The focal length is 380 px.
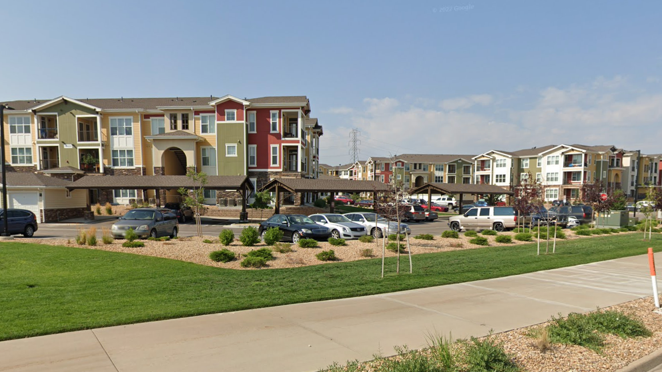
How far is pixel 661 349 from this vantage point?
18.0 ft

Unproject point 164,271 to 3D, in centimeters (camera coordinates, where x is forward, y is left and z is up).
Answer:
(1010, 444, -229)

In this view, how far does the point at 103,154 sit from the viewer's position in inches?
1658

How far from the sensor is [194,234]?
73.6 ft

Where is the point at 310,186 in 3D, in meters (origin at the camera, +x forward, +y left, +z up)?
(32.84, 1.82, 0.00)

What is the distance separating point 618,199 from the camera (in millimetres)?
33971

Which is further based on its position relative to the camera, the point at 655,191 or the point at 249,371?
the point at 655,191

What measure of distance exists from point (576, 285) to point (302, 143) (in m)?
35.1

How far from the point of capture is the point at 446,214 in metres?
48.5

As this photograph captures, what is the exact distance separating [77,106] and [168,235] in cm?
3256

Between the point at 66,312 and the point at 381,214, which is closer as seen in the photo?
the point at 66,312

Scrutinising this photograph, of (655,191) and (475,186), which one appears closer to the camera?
(655,191)

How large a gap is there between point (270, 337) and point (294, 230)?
11.6 meters

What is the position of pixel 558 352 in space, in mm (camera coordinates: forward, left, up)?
(5190, -3100, -2278)

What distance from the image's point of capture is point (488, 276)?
1043cm

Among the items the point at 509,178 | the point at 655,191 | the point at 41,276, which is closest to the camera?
the point at 41,276

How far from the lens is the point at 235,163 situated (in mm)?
40975

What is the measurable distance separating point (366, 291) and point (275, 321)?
2.84m

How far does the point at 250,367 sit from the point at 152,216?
15.0 meters

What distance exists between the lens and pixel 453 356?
15.5 ft

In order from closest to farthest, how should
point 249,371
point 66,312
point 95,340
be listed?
1. point 249,371
2. point 95,340
3. point 66,312

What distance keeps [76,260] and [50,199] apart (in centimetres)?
2485

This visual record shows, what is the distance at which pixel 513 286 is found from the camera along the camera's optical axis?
9.30m
